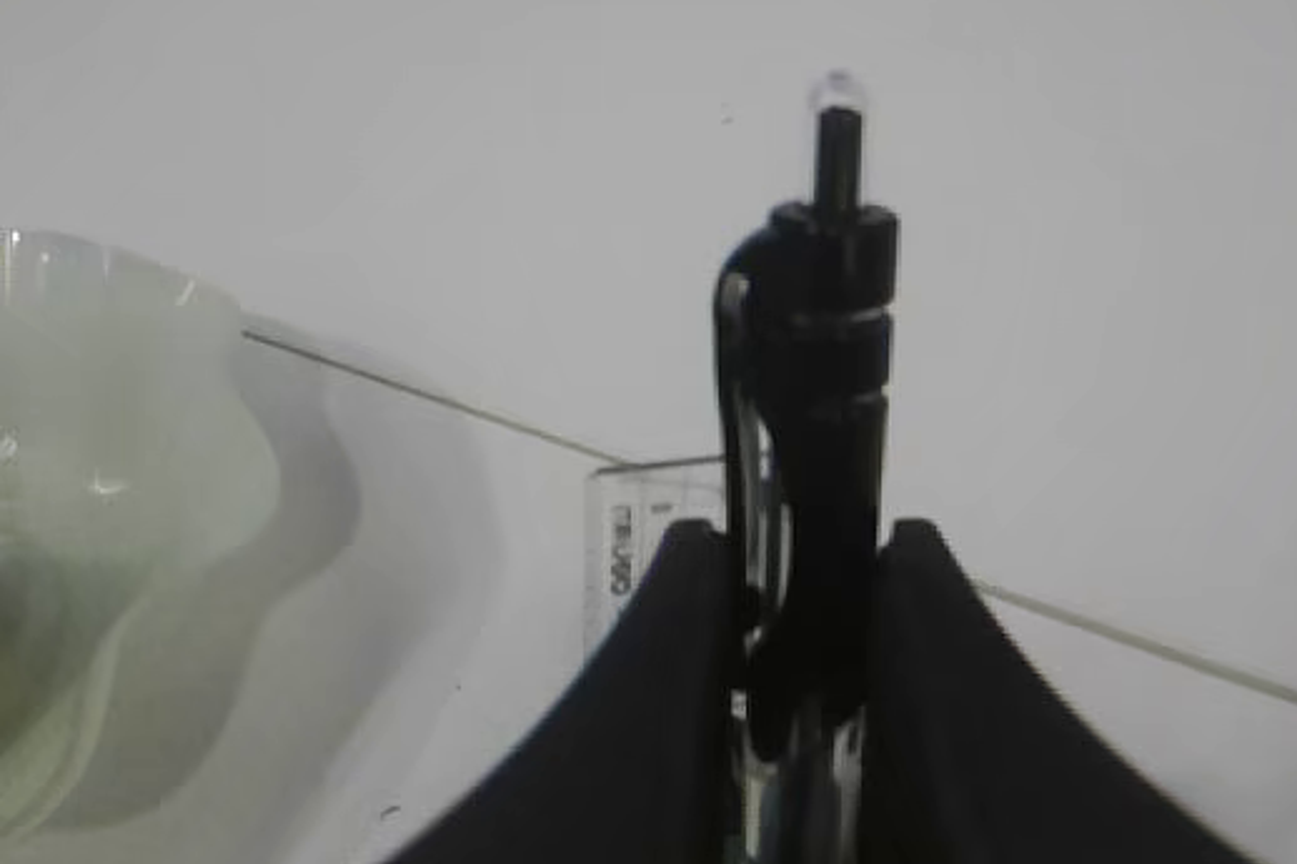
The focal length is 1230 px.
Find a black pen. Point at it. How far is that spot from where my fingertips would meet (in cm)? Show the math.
Where the fingertips would meet: pixel (794, 557), depth ≈ 12.1 cm
Black pen: pixel (804, 289), depth ≈ 10.4 cm
Ahead = object depth − fingertip depth = 10.4 − 12.1 = -1.7 cm
Right of the fingertips ≈ 0.1 cm
Down from the fingertips ≈ -2.6 cm
Straight-line distance = √(ahead² + right² + down²) = √((-1.7)² + 0.1² + (-2.6)²) = 3.1 cm
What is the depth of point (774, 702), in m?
0.115
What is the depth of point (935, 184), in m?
0.444
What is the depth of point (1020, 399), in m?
0.361
